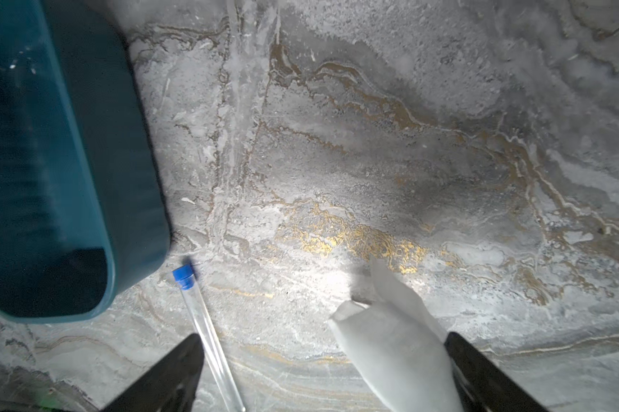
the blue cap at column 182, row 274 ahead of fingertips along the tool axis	4 in.
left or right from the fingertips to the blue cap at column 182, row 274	Left.
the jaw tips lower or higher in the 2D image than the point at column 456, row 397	Higher.
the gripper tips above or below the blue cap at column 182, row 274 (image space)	Below.
